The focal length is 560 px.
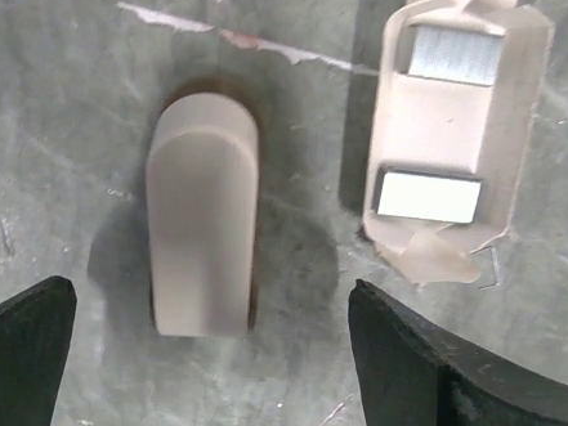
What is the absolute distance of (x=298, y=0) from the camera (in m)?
0.15

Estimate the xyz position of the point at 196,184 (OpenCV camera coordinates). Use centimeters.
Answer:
(-1.8, -0.6, 10.9)

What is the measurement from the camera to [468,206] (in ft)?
0.52

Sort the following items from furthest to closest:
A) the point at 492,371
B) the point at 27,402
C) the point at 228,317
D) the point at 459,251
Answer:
the point at 459,251 > the point at 228,317 > the point at 27,402 > the point at 492,371

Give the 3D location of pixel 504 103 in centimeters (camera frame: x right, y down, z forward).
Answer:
(5.8, -2.9, 15.3)

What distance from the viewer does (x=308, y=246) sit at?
0.535ft

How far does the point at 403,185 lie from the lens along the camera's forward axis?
15.4 centimetres

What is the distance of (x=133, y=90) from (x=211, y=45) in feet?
0.08

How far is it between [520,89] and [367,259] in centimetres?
6.1

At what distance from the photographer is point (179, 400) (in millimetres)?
172

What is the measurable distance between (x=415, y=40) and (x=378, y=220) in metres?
0.05

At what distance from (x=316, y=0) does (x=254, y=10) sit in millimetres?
16

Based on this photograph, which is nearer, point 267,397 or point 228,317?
point 228,317

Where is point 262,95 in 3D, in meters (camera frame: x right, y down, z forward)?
(-0.006, -0.032, 0.151)

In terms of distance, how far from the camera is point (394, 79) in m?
0.15

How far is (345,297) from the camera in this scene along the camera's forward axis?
0.553 ft

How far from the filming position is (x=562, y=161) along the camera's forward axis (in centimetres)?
16.5

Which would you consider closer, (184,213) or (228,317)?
(184,213)

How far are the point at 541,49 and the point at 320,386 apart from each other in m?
0.11

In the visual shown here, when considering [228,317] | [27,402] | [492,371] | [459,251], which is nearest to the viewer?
[492,371]

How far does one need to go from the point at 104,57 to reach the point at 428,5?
83 mm

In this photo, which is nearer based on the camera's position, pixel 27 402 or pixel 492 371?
pixel 492 371

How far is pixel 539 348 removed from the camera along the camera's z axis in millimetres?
180
